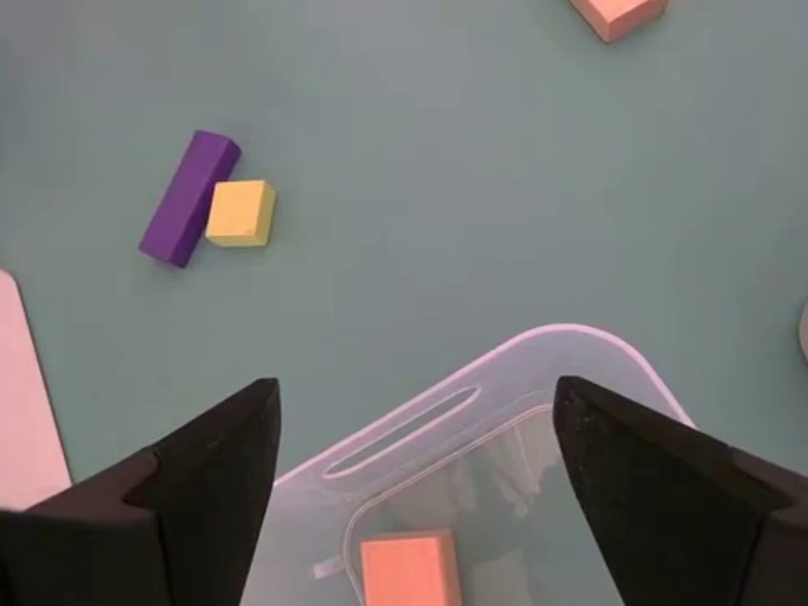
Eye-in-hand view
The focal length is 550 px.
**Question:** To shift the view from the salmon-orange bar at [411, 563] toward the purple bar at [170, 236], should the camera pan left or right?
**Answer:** left

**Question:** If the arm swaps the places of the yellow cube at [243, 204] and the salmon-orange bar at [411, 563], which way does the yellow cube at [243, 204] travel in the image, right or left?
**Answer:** right

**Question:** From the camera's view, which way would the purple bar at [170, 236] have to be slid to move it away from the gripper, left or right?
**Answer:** left

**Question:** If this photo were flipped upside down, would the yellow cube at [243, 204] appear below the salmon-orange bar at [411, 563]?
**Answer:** yes

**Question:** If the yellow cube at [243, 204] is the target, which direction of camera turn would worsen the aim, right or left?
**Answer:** right

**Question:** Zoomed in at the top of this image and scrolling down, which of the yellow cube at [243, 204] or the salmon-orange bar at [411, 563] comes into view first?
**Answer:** the yellow cube

